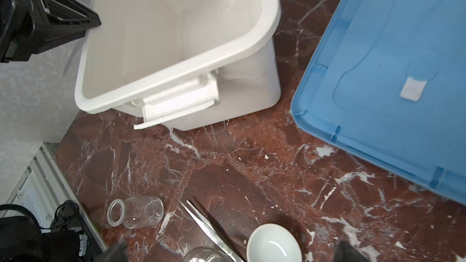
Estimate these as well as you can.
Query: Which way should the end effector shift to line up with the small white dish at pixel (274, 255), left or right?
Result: right
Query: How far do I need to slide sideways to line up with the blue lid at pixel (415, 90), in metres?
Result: right by 0.23
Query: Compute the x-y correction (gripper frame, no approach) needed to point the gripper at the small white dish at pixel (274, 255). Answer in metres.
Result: right by 0.06 and down by 0.16
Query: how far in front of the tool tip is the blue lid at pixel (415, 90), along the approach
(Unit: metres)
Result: 0.18
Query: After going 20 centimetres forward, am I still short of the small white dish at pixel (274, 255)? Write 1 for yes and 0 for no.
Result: 0
